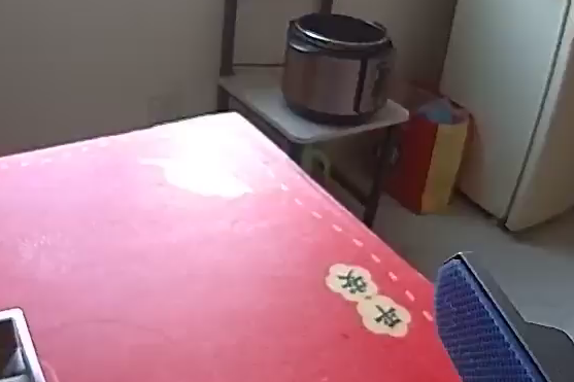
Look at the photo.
### Pretend the robot grabs the fridge near (538, 63) and brings it to the rice cooker. Does the gripper carry it left or right in the frame? Format: JSON
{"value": "left"}

### With an aperture of 0.2m, is the gripper wide enough for the rice cooker? Format: JSON
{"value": false}

